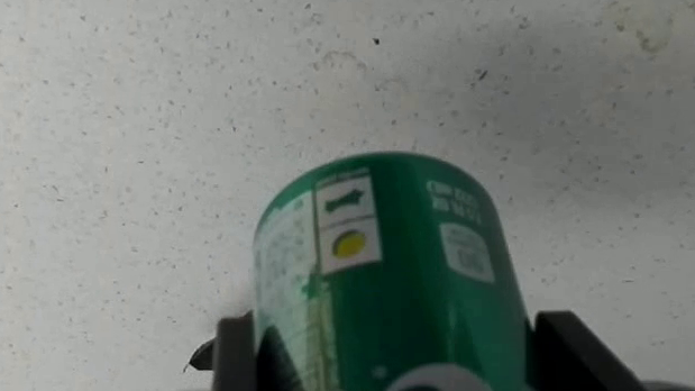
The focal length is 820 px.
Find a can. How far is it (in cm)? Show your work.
Position in the image: (419, 326)
Endpoints: (275, 371), (526, 334)
Apparent size = sqrt((526 - 275)**2 + (371 - 334)**2) = 254 px
Actual size ~ 4.6 cm
Distance = focal length * actual size / apparent size = 820 * 4.6 / 254 = 14.9 cm
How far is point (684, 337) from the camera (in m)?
0.515
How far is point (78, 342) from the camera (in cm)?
57.0
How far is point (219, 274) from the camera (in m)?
0.515
